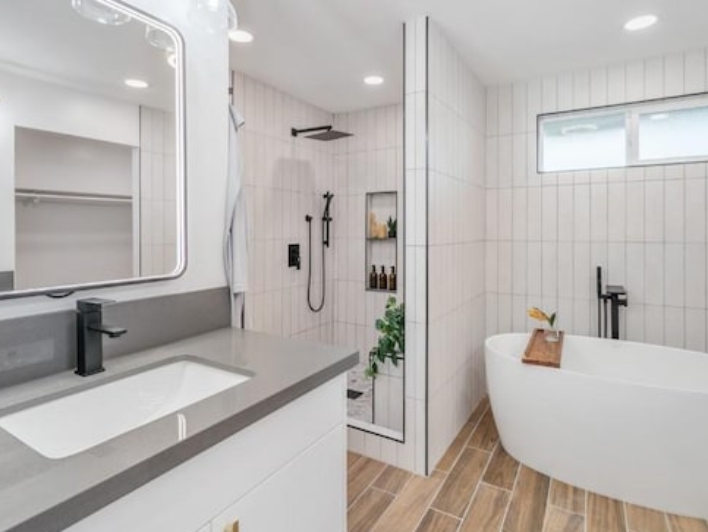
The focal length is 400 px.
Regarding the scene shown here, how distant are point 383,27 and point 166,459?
231 centimetres

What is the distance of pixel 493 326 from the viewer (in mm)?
3287

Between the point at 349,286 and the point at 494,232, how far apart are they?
4.65 feet

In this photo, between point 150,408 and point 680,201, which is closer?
point 150,408

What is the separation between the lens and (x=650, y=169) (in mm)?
2643

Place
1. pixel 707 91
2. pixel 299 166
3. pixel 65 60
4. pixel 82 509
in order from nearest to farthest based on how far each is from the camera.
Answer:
1. pixel 82 509
2. pixel 65 60
3. pixel 707 91
4. pixel 299 166

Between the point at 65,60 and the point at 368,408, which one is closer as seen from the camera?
the point at 65,60

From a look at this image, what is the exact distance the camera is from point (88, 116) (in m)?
1.20

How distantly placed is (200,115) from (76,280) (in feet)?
2.32

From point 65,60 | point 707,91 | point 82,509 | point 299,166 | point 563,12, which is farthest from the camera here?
point 299,166

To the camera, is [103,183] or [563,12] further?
[563,12]

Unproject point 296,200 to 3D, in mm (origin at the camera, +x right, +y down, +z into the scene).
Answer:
(-501, -594, 3503)

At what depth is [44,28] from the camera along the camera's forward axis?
1067mm

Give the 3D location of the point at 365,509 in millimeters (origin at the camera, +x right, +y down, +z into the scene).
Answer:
(59, 1166, 2041)

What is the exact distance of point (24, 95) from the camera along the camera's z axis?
41.5 inches

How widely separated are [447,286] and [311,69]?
1808mm

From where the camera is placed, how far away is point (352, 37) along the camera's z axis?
2.33 m

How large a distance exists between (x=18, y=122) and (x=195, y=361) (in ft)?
2.62

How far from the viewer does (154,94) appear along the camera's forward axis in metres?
1.33

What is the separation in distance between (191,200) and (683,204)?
117 inches

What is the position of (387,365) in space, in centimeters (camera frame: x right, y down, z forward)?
(26, 74, 310)

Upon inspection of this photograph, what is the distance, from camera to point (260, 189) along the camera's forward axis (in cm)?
311

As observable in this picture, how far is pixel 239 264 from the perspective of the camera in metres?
1.57
